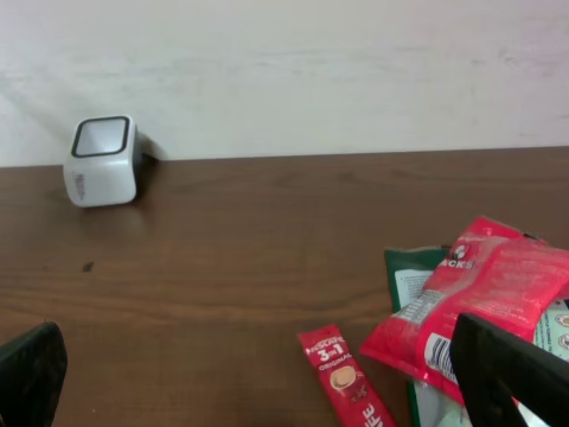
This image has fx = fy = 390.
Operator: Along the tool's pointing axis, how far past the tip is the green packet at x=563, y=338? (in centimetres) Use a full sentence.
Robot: The approach depth from the fingertips to the green packet at x=563, y=338 is about 11.3 centimetres.
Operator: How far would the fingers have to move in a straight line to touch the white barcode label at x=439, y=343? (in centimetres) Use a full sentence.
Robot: The Euclidean distance from the gripper fingertips to the white barcode label at x=439, y=343 is 18.3 centimetres.
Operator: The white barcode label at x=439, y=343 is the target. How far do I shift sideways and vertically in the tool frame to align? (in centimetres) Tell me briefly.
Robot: The gripper should go 11.3 centimetres right and 9.7 centimetres down.
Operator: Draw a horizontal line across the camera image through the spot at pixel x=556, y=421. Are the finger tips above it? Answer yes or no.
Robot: Yes.
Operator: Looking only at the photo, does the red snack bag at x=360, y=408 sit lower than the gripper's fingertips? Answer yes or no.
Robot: Yes.
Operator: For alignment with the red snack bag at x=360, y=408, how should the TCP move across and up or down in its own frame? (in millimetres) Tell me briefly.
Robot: It's 69 millimetres right and 140 millimetres down.
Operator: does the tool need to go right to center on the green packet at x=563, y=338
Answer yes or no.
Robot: Yes.
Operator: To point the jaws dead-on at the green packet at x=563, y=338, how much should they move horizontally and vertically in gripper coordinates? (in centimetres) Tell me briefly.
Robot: You'd move 19.5 centimetres right and 9.9 centimetres down.
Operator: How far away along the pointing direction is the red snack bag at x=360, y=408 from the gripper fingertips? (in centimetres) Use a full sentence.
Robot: The approach-axis offset between the TCP and the red snack bag at x=360, y=408 is 9.5 centimetres.
